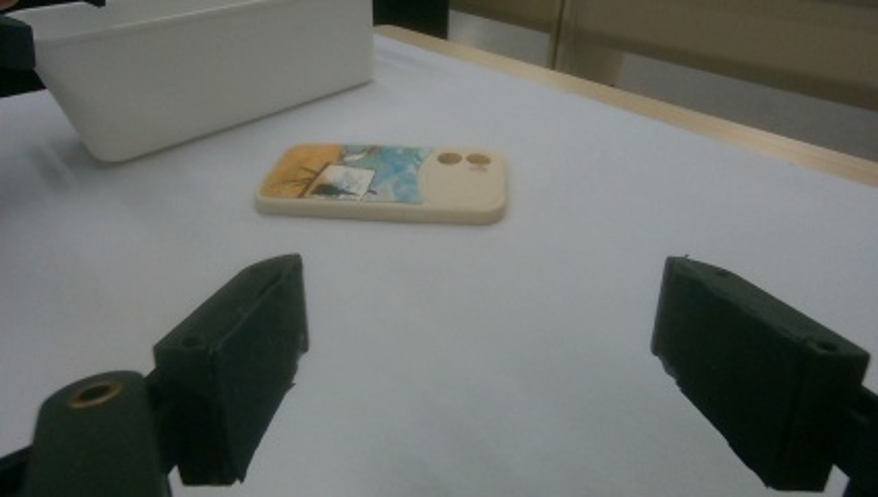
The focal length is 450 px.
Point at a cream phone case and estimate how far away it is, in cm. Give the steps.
Position in the image: (355, 181)
Edge pixels: (266, 179), (504, 187)
Span in the image = sqrt((504 - 266)^2 + (187 - 179)^2) = 238 px
Real span ≈ 16.4 cm
Distance = focal length * real span / span in the image = 450 * 16.4 / 238 = 31.0 cm
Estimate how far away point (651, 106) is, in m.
0.482
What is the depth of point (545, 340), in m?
0.223
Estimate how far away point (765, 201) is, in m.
0.310
